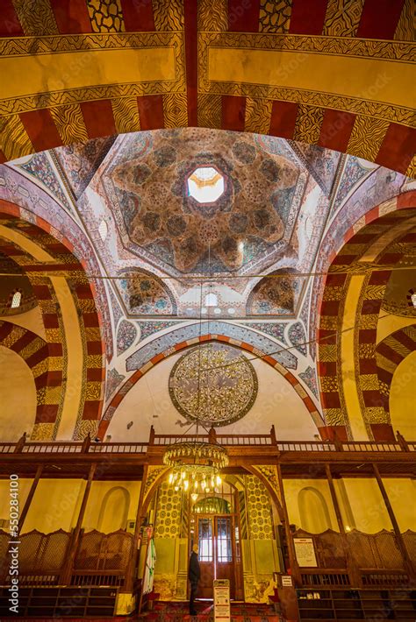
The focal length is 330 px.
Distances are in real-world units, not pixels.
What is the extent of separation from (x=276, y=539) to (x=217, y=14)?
30.6 ft

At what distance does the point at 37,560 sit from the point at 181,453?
3.41 meters

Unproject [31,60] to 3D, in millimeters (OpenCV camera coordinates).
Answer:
(-1653, -2342, 3090)

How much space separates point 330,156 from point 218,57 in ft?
14.6

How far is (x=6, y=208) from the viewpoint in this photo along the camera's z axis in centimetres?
549

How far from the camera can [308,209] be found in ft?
28.0

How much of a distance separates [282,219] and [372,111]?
639 centimetres

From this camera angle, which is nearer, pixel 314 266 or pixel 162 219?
pixel 314 266

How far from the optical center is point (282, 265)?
9.85 m

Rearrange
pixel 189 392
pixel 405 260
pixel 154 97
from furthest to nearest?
pixel 189 392
pixel 405 260
pixel 154 97

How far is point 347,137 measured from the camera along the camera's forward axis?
3.66 metres

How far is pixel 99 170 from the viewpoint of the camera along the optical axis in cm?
815

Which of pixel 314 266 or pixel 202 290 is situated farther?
pixel 202 290

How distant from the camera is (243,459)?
6.98 metres

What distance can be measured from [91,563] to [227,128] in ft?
25.1

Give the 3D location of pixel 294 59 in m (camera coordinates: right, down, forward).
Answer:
(0.84, -2.46, 3.22)

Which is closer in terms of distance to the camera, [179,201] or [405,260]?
[405,260]

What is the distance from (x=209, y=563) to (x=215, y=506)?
1186 mm

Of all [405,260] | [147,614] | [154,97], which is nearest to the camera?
[154,97]

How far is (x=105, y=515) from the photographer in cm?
768

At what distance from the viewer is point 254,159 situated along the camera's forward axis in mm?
9305

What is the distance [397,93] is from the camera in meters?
3.18

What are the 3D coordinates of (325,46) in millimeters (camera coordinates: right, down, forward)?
(1093, -2468, 3084)
